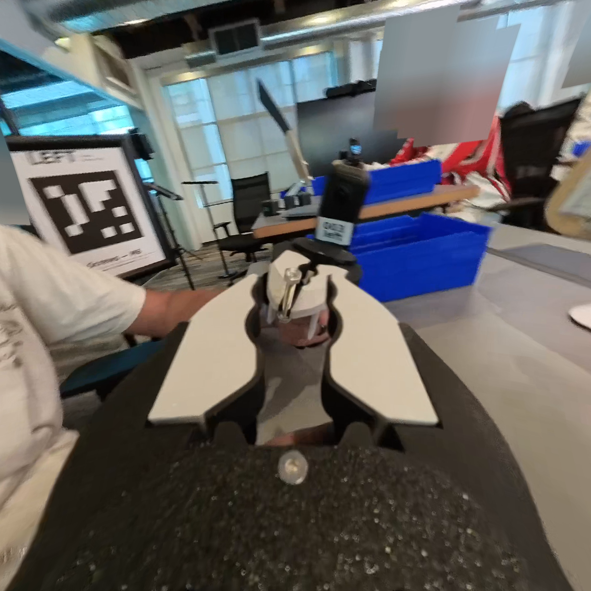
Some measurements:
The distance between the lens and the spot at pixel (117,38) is 3.5 m.
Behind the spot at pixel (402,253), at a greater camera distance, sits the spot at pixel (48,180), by 0.1 m.
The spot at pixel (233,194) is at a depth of 2.6 m.
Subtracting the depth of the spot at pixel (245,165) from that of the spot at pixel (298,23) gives -1.4 m.
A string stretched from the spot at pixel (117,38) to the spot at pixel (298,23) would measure 2.6 m.
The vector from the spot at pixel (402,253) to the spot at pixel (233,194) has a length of 2.6 m.
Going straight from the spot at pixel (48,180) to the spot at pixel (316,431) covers 0.7 m.
